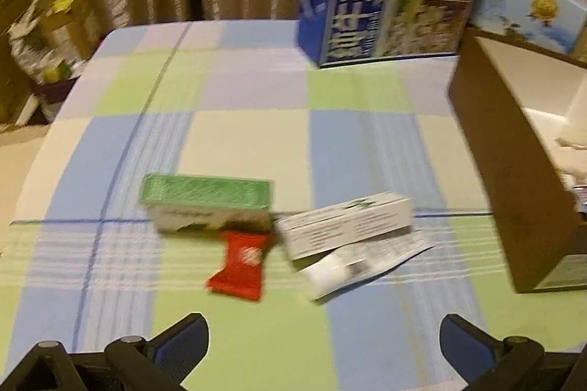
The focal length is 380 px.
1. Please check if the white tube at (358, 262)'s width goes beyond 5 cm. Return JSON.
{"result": false}
